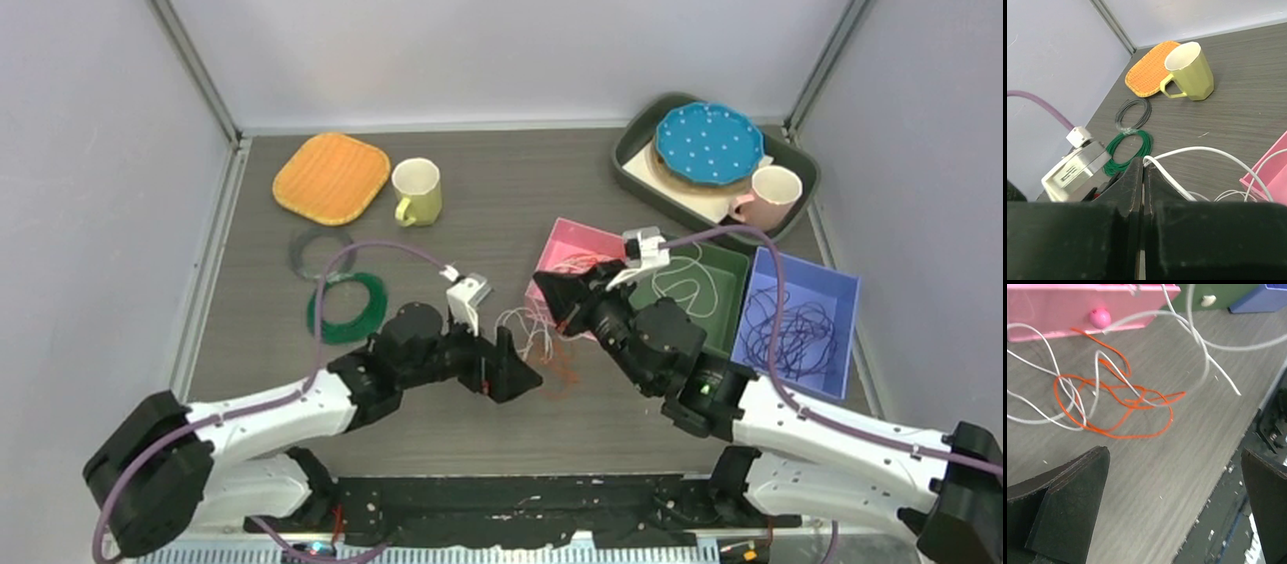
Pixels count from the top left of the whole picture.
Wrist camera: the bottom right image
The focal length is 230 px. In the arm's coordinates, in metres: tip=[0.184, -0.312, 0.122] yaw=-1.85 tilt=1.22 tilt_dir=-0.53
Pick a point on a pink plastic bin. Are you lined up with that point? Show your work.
Pink plastic bin: at (1051, 311)
Going straight down, the gripper lands at: (1117, 466)
Error right in the picture ≈ -0.080 m
Error up in the picture ≈ 0.114 m
Picture right, in the arm's axes = (cos(yaw), sin(yaw)) = (cos(-1.85), sin(-1.85)) = (-0.276, -0.961)
Picture up, in the arm's axes = (-sin(yaw), cos(yaw)) = (0.961, -0.276)
Move = error right × picture right + error up × picture up = -0.080 × (-0.276, -0.961) + 0.114 × (0.961, -0.276) = (0.132, 0.045) m
Target = tip + move = (0.184, -0.312) + (0.132, 0.045) = (0.316, -0.267) m
Distance to move = √(0.132² + 0.045²) = 0.139 m
Lined up (within 0.02 m)? 0.139 ≥ 0.02, so no
